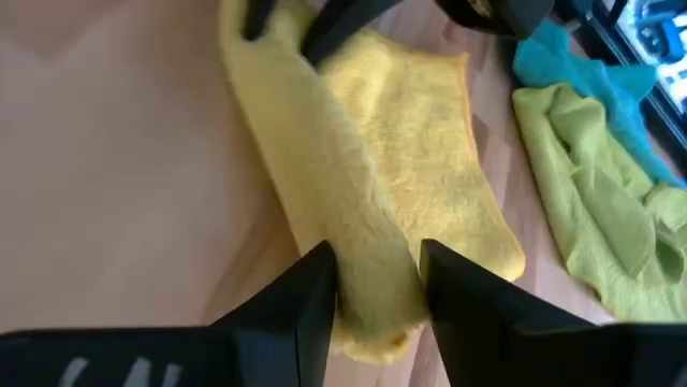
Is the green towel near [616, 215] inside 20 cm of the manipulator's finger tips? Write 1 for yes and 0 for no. 0
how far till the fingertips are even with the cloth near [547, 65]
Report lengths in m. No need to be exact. 0.18
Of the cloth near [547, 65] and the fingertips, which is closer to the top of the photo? the cloth near [547, 65]
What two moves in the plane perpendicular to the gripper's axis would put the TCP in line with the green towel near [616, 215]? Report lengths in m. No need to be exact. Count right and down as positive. (0.20, 0.05)
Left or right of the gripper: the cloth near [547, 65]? right
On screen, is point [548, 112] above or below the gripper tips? above
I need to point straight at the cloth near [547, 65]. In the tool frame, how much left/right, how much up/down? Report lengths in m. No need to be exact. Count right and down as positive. (0.14, -0.06)
